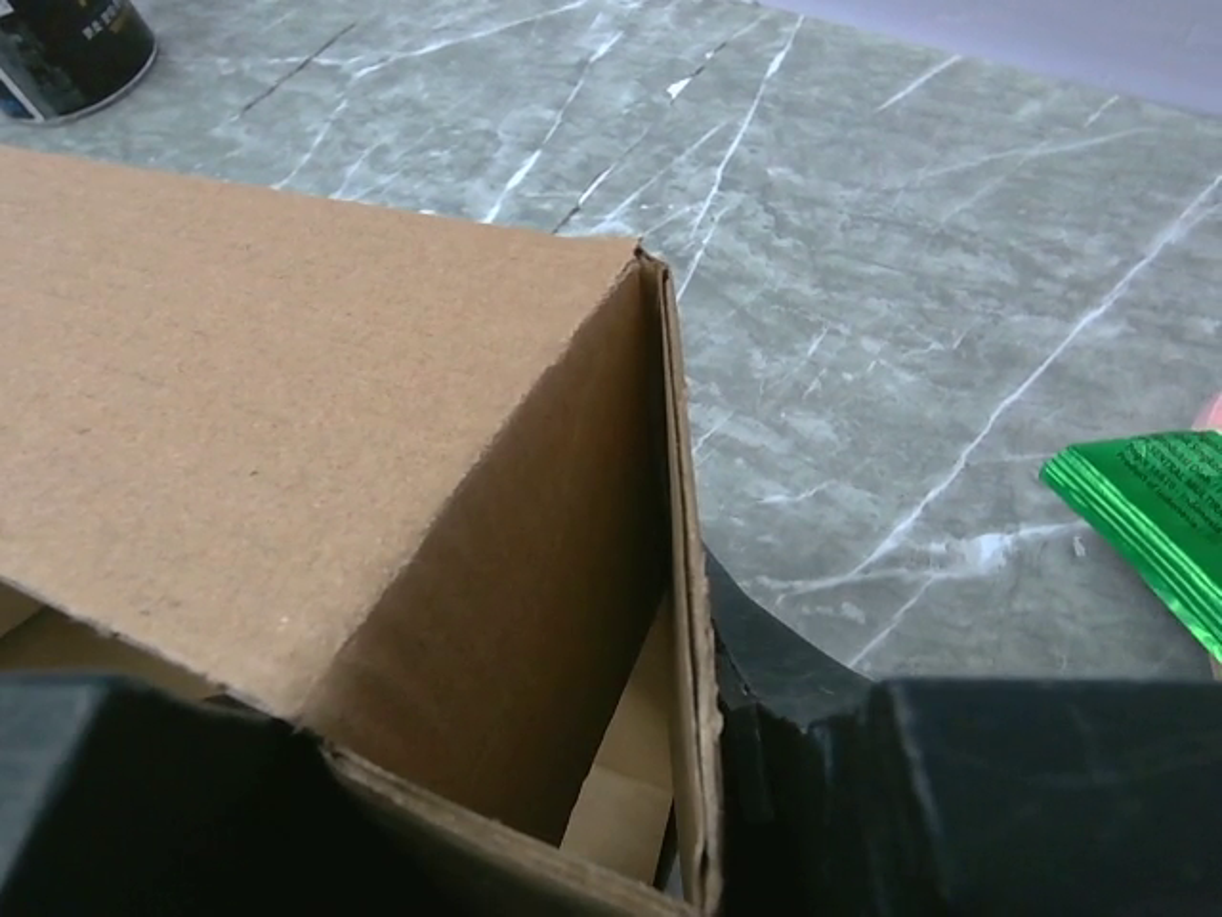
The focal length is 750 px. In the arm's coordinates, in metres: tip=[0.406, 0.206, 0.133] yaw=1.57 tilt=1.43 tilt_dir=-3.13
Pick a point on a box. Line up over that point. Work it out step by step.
Box: pixel (346, 463)
Going straight down, the gripper lands at: (598, 547)
Offset right in the picture: about -0.014 m
Offset up in the picture: about -0.025 m (as if seen from straight overhead; perspective puts the point's pixel above the landing spot)
Picture right, in the arm's axes = (cos(yaw), sin(yaw)) = (cos(1.57), sin(1.57)) = (0.001, 1.000)
Picture up, in the arm's axes = (-sin(yaw), cos(yaw)) = (-1.000, 0.001)
Move = offset right * picture right + offset up * picture up = -0.014 * (0.001, 1.000) + (-0.025) * (-1.000, 0.001) = (0.025, -0.014) m
Target = tip + move = (0.406, 0.206) + (0.025, -0.014) = (0.431, 0.192) m
Distance to move = sqrt(0.025^2 + (-0.014)^2) = 0.029 m
Lined up before the move (within 0.02 m)? 0.029 >= 0.02, so no
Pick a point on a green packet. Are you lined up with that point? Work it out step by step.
Green packet: pixel (1148, 491)
Going straight down, the gripper lands at: (598, 547)
Offset right in the picture: about 0.150 m
Offset up in the picture: about 0.041 m
Picture right, in the arm's axes = (cos(yaw), sin(yaw)) = (cos(1.57), sin(1.57)) = (0.001, 1.000)
Picture up, in the arm's axes = (-sin(yaw), cos(yaw)) = (-1.000, 0.001)
Move = offset right * picture right + offset up * picture up = 0.150 * (0.001, 1.000) + 0.041 * (-1.000, 0.001) = (-0.041, 0.150) m
Target = tip + move = (0.406, 0.206) + (-0.041, 0.150) = (0.365, 0.356) m
Distance to move = sqrt((-0.041)^2 + 0.150^2) = 0.156 m
Lined up (within 0.02 m)? 0.156 >= 0.02, so no
